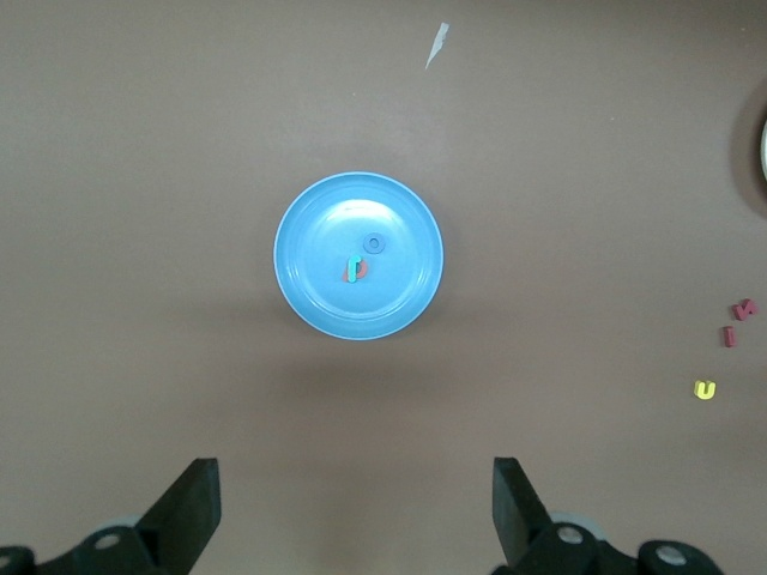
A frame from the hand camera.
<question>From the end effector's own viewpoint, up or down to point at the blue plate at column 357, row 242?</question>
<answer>up</answer>
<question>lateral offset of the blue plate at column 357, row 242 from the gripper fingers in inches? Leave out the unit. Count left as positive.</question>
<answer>1.0</answer>
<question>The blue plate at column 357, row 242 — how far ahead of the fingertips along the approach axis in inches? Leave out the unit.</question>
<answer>15.9</answer>
